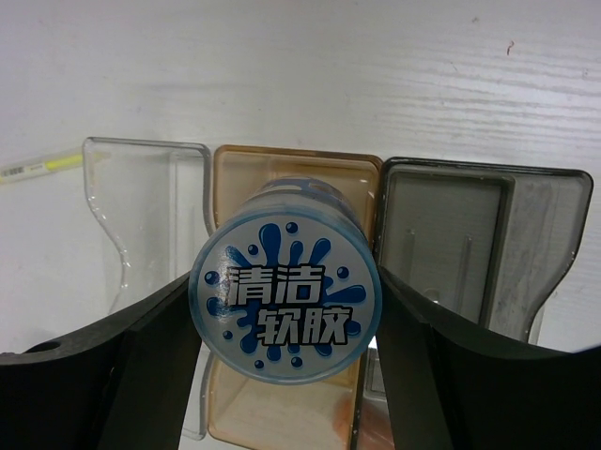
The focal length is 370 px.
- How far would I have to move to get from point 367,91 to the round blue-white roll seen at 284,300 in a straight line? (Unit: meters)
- 0.146 m or so.
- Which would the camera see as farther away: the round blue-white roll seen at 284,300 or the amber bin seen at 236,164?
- The more distant is the amber bin.
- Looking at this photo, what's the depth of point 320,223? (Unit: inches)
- I'd say 4.5 in.
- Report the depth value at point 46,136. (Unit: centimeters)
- About 27.8 cm from the camera.
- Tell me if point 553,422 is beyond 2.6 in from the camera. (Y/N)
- N
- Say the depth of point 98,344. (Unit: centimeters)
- It's roughly 7.3 cm from the lens.
